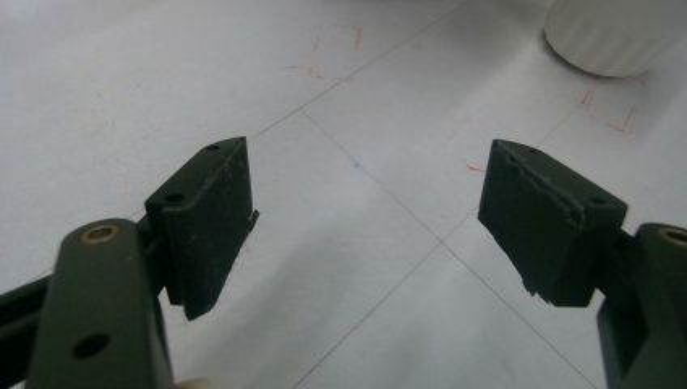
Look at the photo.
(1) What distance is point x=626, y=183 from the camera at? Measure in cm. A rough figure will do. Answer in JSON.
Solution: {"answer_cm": 16}
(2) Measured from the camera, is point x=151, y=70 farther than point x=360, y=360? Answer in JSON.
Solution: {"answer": true}
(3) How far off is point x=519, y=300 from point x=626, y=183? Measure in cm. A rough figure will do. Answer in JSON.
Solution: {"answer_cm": 8}
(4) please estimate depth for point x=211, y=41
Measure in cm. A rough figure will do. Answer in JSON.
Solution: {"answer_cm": 20}
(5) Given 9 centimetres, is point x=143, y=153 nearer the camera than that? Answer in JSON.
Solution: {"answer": false}
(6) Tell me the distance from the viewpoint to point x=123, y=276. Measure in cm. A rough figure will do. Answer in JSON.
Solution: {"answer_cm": 6}
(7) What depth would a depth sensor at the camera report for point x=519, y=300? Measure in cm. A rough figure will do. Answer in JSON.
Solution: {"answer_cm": 14}
